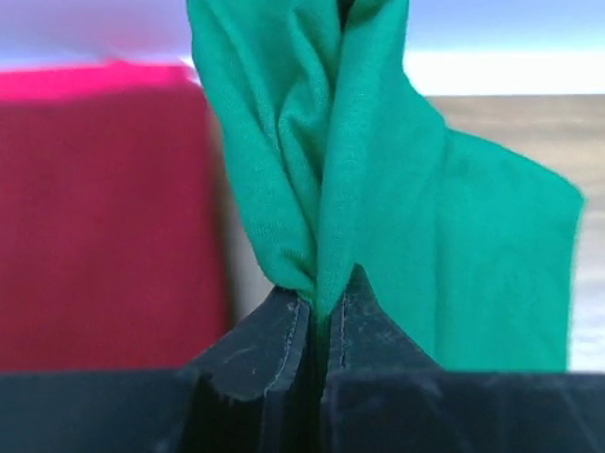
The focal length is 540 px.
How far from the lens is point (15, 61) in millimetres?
289

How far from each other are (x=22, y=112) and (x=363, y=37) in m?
0.202

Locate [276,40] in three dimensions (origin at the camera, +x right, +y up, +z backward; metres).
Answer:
(-0.006, 0.045, -0.131)

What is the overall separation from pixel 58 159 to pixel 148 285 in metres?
0.073

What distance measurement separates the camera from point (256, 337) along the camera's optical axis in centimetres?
9.1

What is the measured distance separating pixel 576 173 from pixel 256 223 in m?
0.250

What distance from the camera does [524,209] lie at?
0.288m

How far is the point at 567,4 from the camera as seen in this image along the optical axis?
25.3 cm

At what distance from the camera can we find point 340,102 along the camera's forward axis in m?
0.120

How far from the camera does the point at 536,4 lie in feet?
0.829

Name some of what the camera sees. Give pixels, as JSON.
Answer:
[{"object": "green cloth", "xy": [375, 191]}]

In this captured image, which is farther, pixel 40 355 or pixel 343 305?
pixel 40 355

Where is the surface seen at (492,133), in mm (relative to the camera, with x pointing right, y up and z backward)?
(110, 54, -304)

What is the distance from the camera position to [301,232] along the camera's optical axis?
0.116 metres

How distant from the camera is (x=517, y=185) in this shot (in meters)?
0.290

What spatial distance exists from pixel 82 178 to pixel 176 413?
9.42 inches

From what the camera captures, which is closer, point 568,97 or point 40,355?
point 40,355

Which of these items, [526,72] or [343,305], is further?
[526,72]
